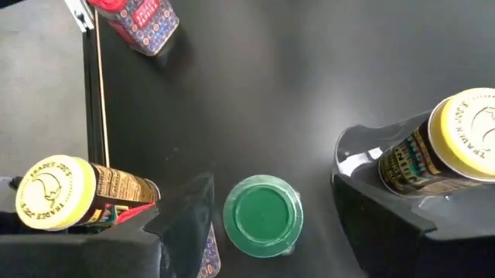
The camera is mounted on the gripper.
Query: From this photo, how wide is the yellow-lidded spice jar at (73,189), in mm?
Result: 46 millimeters
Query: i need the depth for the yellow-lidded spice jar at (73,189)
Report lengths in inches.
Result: 6.4 inches
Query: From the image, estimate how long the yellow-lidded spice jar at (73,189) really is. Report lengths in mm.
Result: 106 millimeters
